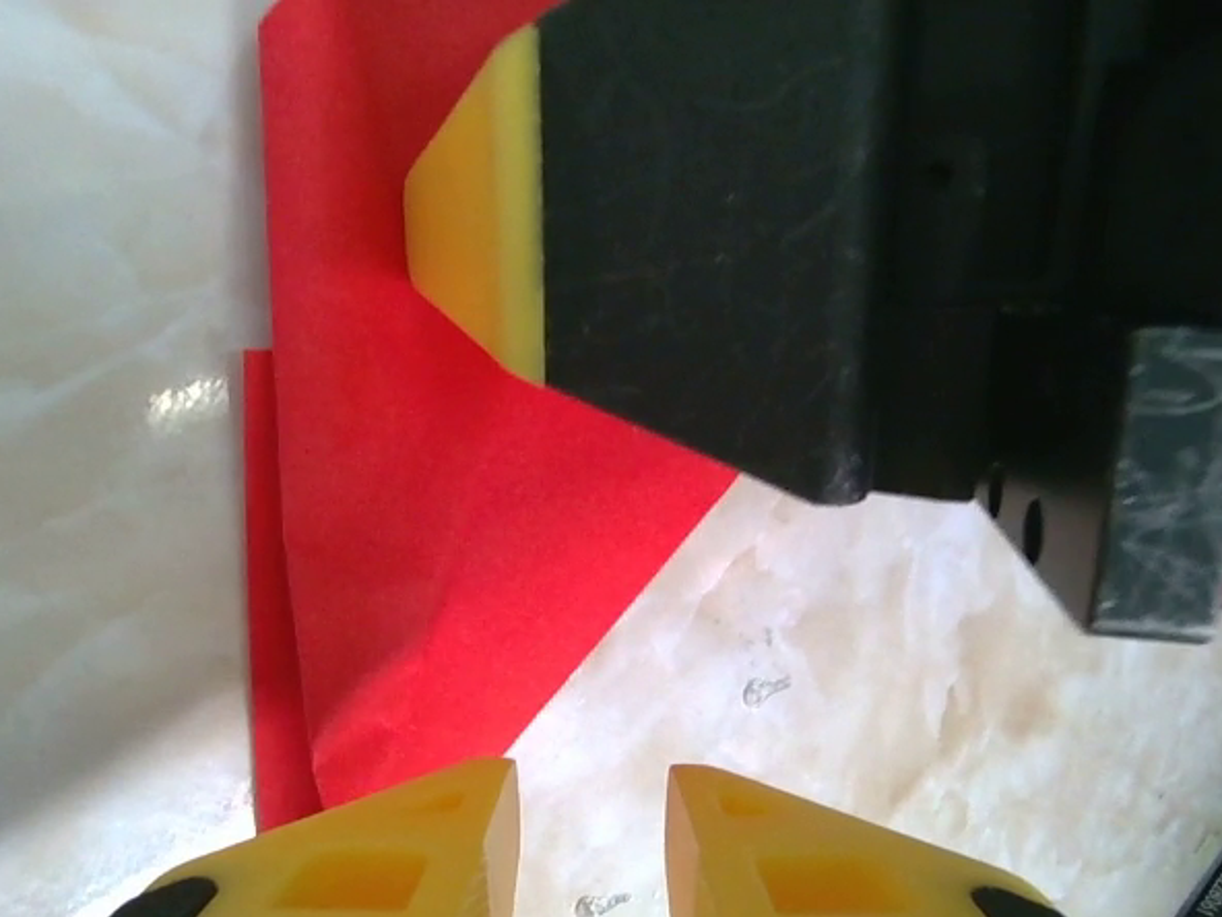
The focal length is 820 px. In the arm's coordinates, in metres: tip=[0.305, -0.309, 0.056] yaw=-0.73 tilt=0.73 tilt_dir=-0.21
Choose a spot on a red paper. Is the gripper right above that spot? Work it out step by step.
Red paper: at (475, 521)
Spot straight below the gripper: (432, 696)
Offset right in the image ~ 0.008 m
Offset up in the image ~ 0.027 m
Image right, in the arm's axes = (cos(yaw), sin(yaw)) = (cos(-0.73), sin(-0.73)) = (0.745, -0.667)
Image up, in the arm's axes = (-sin(yaw), cos(yaw)) = (0.667, 0.745)
Move = offset right * image right + offset up * image up = 0.008 * (0.745, -0.667) + 0.027 * (0.667, 0.745) = (0.024, 0.015) m
Goal = tip + move = (0.305, -0.309) + (0.024, 0.015) = (0.329, -0.294) m
Length of the move = sqrt(0.024**2 + 0.015**2) = 0.028 m
Lined up (within 0.02 m)? 0.028 >= 0.02, so no
